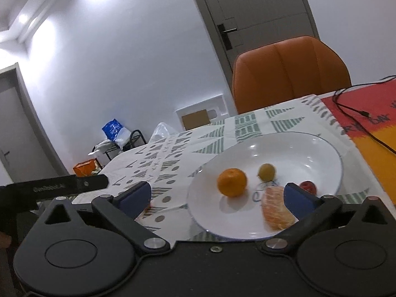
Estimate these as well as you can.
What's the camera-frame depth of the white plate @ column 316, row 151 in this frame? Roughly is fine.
27 cm.
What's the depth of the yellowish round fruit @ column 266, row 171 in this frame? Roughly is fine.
28 cm.
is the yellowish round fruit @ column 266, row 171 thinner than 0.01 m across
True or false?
False.
